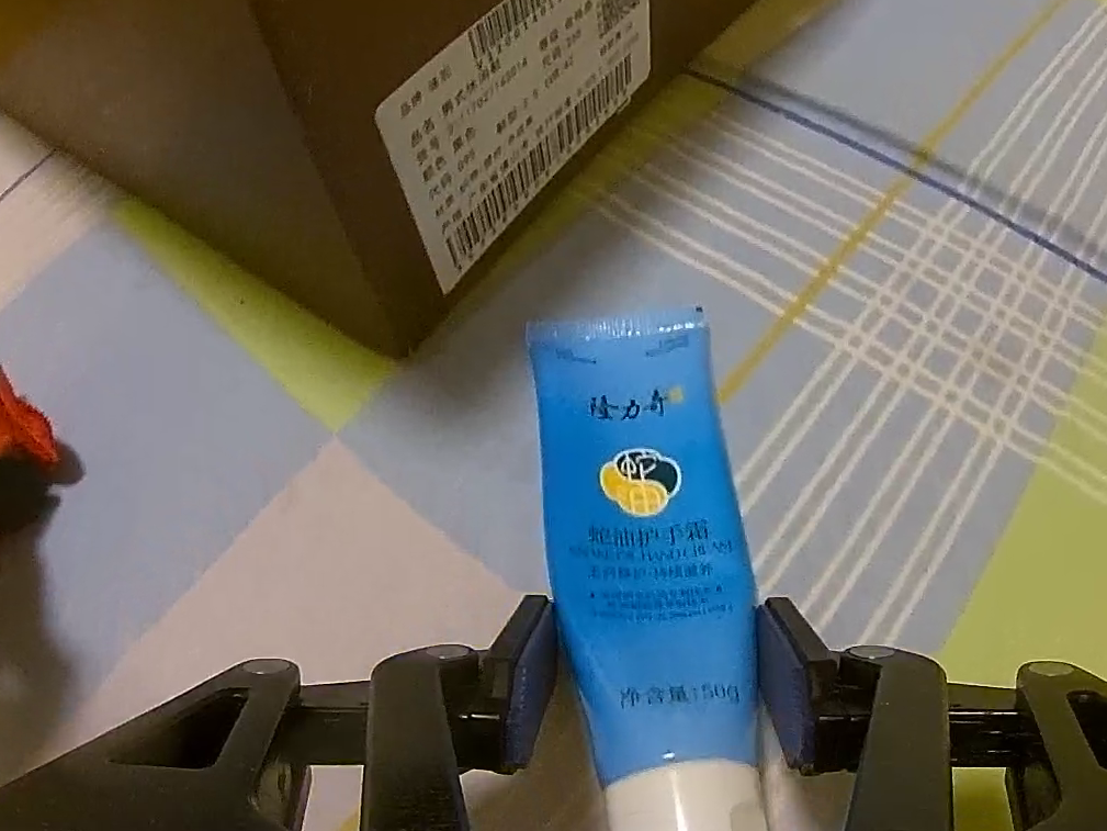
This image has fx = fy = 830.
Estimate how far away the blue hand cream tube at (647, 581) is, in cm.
13.3
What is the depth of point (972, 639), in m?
0.167
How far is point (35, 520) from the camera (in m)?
0.179
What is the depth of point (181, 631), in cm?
16.5
